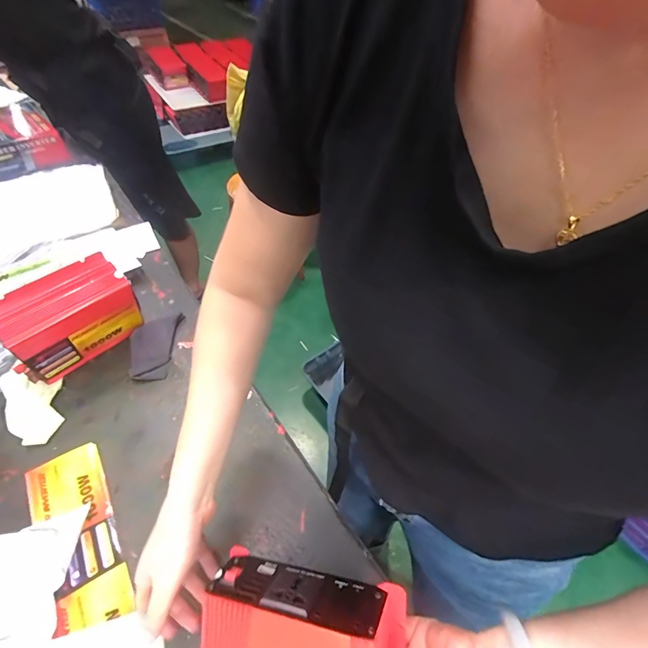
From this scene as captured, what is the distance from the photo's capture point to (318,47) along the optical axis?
18.0 cm

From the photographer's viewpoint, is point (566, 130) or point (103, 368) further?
point (103, 368)

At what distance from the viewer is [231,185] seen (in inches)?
55.98

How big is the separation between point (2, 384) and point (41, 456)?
0.147 metres

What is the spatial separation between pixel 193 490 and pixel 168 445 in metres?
0.203

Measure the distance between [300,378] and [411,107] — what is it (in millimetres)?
1235

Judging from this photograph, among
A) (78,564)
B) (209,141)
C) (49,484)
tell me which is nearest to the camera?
(78,564)

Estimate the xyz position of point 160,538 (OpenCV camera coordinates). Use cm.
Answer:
(-15.3, 20.2, 34.0)

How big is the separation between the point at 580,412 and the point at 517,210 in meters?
0.090

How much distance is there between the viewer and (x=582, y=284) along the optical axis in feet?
0.467

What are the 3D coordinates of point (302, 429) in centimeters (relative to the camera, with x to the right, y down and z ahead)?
(-7.5, 37.3, 127.4)

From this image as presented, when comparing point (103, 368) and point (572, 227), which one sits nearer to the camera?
point (572, 227)

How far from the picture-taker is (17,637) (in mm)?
374

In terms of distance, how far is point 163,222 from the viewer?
1.247 meters

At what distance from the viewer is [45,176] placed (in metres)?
0.853

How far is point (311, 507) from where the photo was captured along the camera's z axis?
48.6cm

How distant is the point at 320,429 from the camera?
136.5cm

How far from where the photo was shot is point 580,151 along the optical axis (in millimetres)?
138

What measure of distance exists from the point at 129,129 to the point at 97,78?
0.450 ft

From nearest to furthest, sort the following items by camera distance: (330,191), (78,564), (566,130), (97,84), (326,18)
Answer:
(566,130) < (326,18) < (330,191) < (78,564) < (97,84)

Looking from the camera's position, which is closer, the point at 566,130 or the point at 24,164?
the point at 566,130

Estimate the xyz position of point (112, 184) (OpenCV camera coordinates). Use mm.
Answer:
(-522, -344, 890)

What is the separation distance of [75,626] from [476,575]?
436 mm
